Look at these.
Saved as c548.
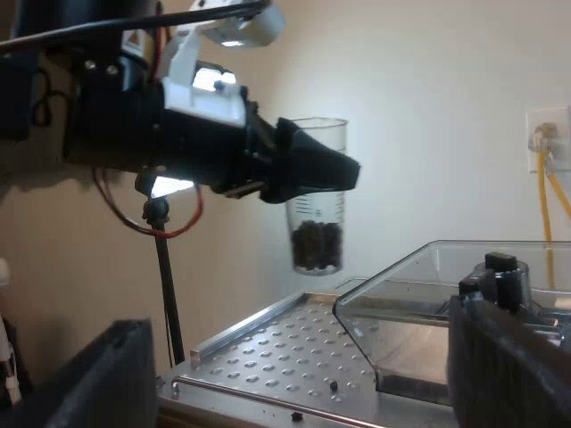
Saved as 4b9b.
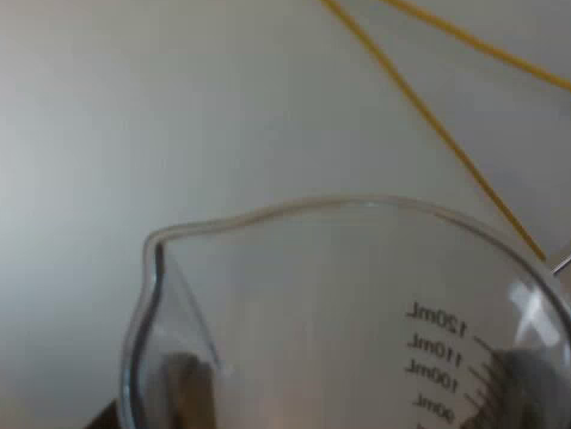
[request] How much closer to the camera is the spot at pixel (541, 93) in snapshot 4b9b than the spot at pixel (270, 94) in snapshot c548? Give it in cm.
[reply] 53
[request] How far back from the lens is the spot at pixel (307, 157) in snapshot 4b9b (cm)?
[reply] 99
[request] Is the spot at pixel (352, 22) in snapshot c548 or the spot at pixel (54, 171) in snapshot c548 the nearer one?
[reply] spot at pixel (352, 22) in snapshot c548
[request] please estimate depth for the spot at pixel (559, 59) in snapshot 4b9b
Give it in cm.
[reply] 91
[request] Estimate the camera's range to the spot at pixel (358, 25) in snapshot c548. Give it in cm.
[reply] 126
